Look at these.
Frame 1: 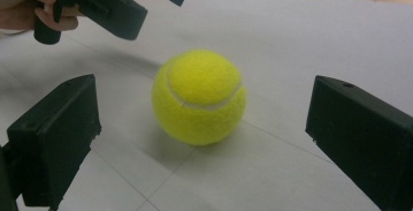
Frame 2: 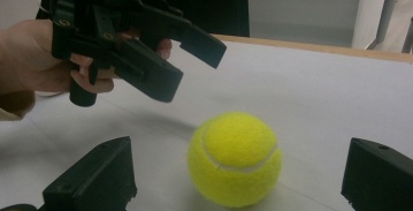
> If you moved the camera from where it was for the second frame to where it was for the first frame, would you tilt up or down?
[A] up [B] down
B
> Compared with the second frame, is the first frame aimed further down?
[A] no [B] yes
B
